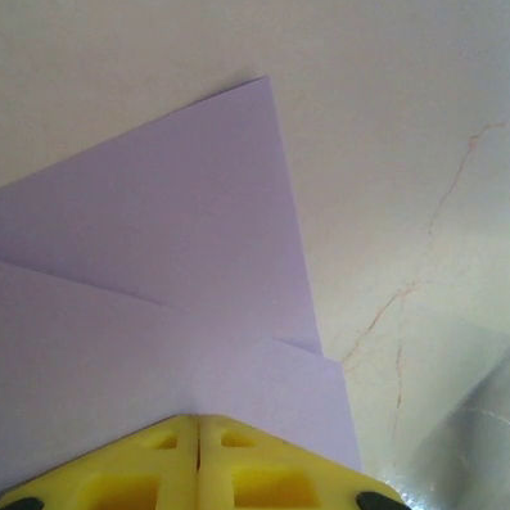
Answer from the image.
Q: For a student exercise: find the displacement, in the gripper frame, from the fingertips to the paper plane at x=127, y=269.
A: Left 0.4 in / up 1.4 in / back 0.0 in
